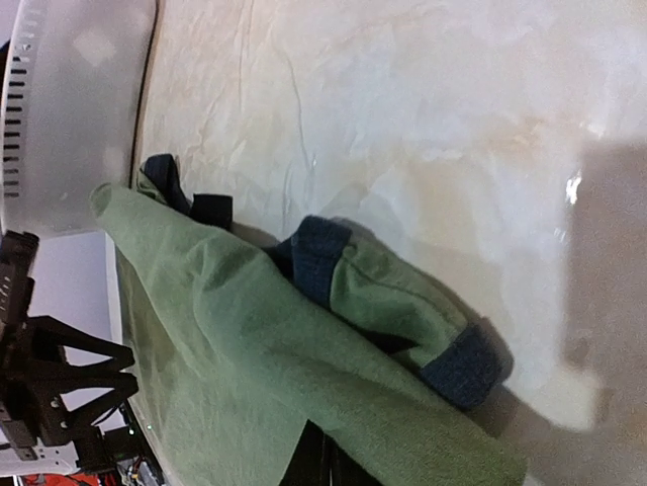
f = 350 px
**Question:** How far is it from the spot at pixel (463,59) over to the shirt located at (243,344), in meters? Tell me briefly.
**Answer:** Straight line: 0.115 m.

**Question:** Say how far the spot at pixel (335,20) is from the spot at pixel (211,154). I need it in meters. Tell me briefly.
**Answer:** My estimate is 0.110 m.

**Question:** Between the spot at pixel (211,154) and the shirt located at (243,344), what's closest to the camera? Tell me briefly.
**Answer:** The shirt located at (243,344) is closer.

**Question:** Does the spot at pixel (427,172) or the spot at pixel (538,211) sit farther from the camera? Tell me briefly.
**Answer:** The spot at pixel (427,172).

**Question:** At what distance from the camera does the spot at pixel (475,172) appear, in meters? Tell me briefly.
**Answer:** Approximately 0.087 m.

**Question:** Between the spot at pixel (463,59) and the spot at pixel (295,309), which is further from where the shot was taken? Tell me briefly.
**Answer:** The more distant is the spot at pixel (295,309).

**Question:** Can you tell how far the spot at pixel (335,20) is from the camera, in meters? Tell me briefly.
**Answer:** Somewhere near 0.118 m.

